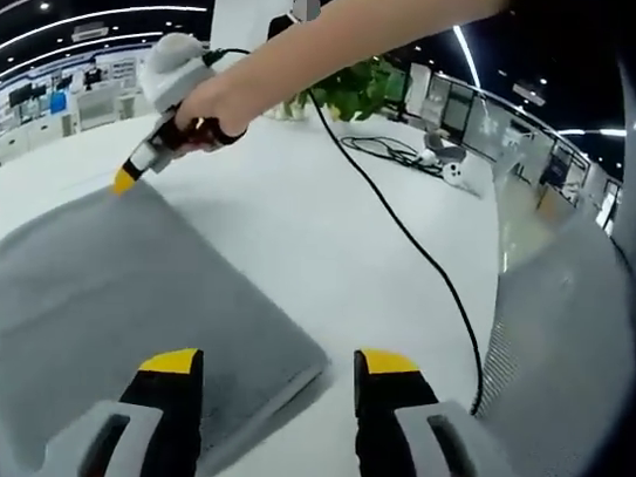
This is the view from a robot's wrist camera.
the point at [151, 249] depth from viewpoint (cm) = 19.9
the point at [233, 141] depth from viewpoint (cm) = 25.1
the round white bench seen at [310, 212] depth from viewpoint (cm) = 30.6
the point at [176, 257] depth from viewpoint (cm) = 19.9
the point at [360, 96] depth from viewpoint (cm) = 59.5
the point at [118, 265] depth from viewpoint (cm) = 17.2
